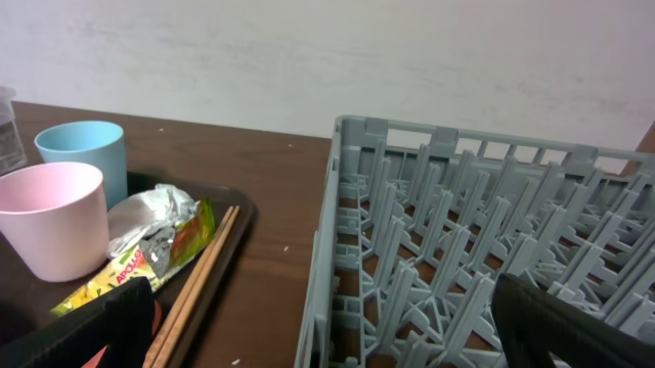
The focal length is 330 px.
Only counting the approach direction, the pink cup is forward of the fingertip plane by 13 centimetres.
To be in line with the pink cup, the fingertips should slide 21 centimetres left.
